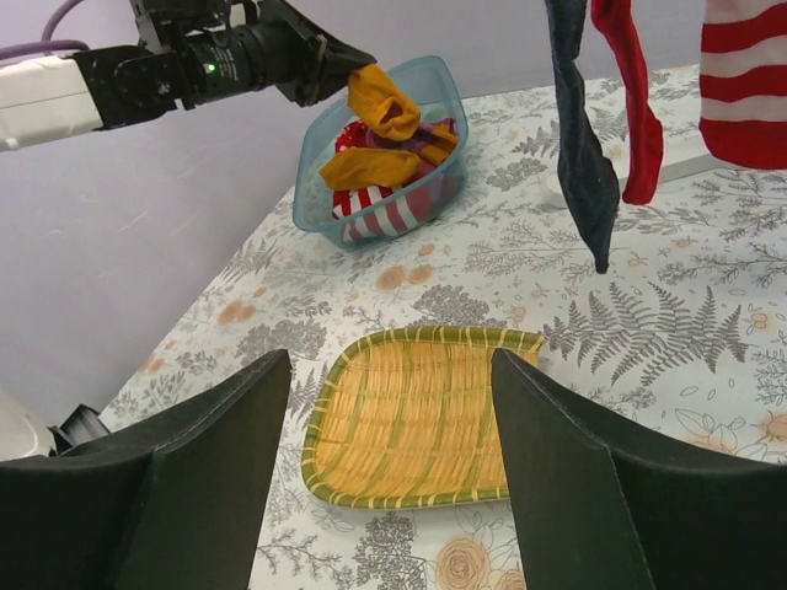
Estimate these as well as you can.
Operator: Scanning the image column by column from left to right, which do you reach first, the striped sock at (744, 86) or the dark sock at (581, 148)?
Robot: the dark sock
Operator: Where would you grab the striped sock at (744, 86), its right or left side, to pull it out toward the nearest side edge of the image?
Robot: right
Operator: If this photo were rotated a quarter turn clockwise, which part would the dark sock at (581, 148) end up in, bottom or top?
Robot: bottom
